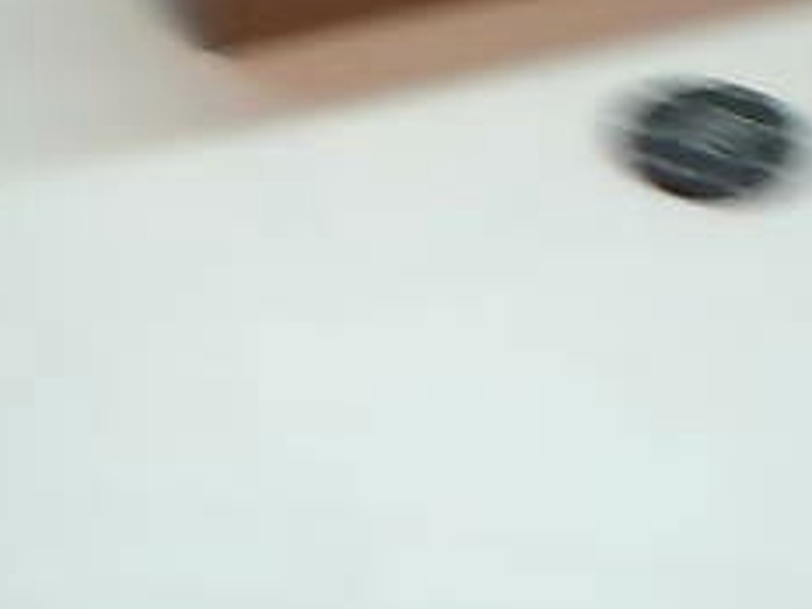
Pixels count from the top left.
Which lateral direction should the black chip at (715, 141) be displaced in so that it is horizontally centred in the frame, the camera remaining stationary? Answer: left
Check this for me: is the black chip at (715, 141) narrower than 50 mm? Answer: yes
